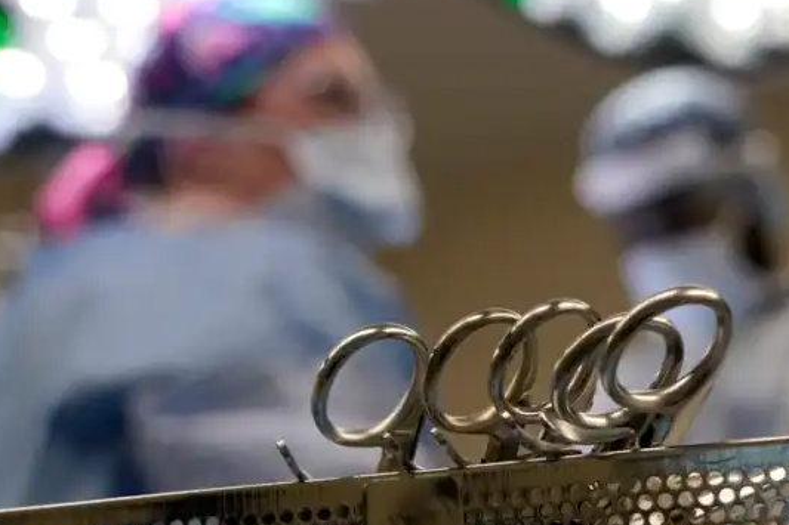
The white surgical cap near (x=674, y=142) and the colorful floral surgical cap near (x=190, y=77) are 2 ft apart.
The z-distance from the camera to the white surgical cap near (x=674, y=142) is 8 ft.
